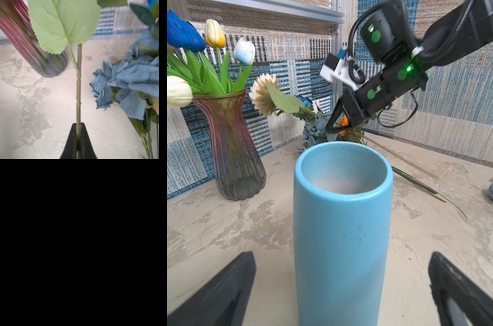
To aim the arm at the blue vase at (343, 211), jog it 0.3 centimetres right and 1.5 centimetres up.
